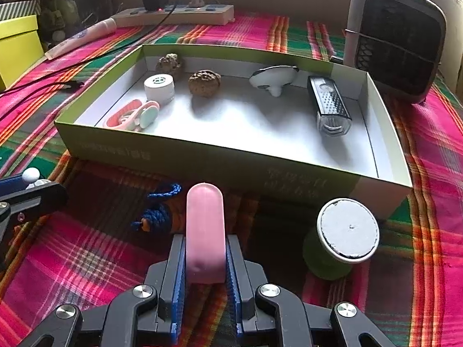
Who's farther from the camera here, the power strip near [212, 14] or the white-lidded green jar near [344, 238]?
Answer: The power strip is the farther one.
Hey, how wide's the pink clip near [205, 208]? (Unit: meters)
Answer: Looks like 0.02 m.
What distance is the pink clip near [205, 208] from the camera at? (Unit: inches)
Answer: Its depth is about 5 in.
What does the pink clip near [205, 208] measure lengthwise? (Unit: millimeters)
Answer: My estimate is 48 mm.
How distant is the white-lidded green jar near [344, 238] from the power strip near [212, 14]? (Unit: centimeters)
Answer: 42 cm
